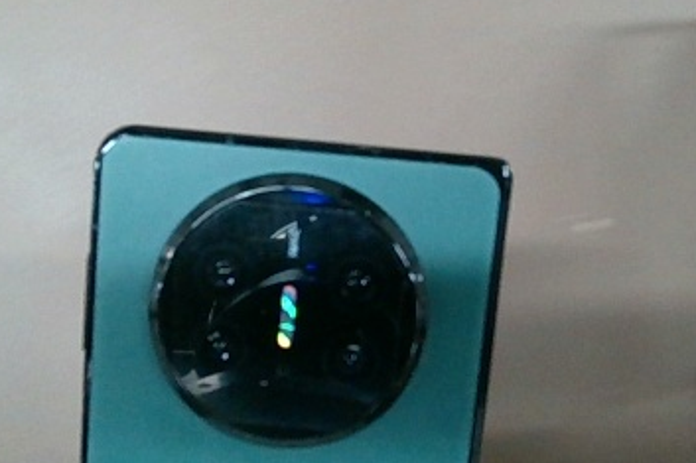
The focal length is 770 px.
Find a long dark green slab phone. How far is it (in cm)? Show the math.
Pixel: (290, 296)
Edges: (85, 419), (475, 445)
Size in the image = √((475 - 85)² + (445 - 419)²) = 391 px
Actual size ≈ 6.9 cm
Distance = focal length · actual size / size in the image = 770 · 6.9 / 391 = 13.6 cm
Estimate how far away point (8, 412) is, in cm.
27.8
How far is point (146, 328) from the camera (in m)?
0.132
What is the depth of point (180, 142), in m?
0.128
